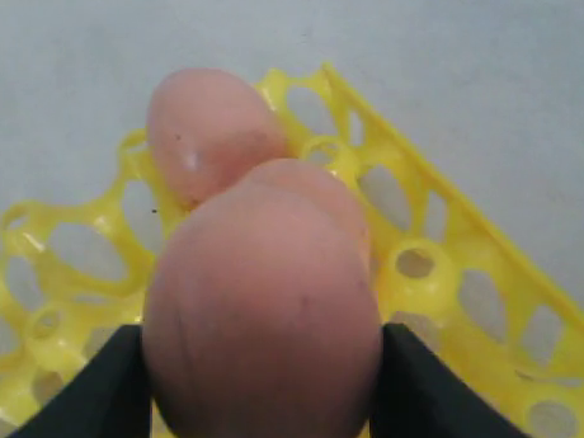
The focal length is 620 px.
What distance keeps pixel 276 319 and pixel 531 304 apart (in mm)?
125

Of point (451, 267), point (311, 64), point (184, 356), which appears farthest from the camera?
point (311, 64)

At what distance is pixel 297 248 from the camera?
0.335 ft

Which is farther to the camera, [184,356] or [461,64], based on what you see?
[461,64]

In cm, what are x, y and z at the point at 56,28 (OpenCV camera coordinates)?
(-13.5, -10.9, 35.2)

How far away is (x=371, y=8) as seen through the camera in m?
0.293

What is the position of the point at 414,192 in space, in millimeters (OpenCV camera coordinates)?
(41, -9, 214)

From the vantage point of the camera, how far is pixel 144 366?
107 mm

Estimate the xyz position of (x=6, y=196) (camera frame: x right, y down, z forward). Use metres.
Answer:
(-0.133, -0.011, 0.287)

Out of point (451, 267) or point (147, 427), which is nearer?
point (147, 427)

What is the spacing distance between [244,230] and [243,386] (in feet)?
0.081

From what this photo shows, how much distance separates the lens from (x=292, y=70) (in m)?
0.285

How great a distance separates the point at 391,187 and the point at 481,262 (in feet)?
0.164

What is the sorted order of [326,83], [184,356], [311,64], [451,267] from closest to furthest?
[184,356]
[451,267]
[326,83]
[311,64]

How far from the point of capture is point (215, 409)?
0.322ft

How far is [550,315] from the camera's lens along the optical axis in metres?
0.197

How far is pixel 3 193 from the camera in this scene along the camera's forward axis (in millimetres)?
289

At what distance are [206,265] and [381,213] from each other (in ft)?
0.447

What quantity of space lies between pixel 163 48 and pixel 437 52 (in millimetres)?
138

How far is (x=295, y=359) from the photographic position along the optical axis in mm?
97

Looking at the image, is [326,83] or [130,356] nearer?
[130,356]

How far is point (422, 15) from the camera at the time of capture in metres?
0.282
